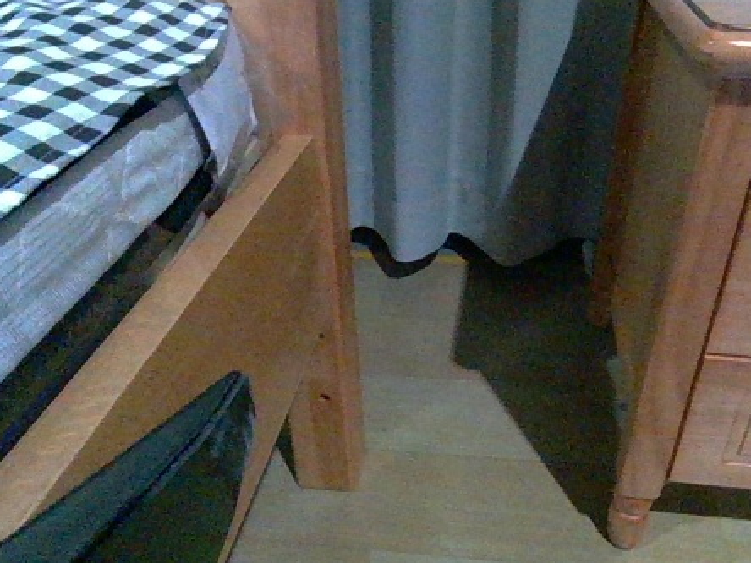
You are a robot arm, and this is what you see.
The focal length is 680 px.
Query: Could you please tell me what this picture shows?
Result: It shows the corner of a wooden bed with a mattress, next to a curtain and a wooden piece of furniture on a light floor.
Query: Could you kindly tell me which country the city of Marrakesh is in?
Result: Marrakesh is in Morocco.
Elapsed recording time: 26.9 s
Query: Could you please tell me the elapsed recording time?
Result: The elapsed recording time is 26.9 s.
Query: Camera-to-checked mattress at (44, 85) range? Report lengths in inches.
Result: That's 12 in.
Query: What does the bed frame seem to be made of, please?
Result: Light brown wood
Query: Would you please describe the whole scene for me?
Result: A wooden bed frame holding a mattress and a black-and-white checked cover is on the left, with a dark object in front of it at the bottom. A greyish-blue curtain hangs in the background, and a wooden cabinet with a rounded foot stands on the right. The pale floor between them is partly covered by a dark shadow.
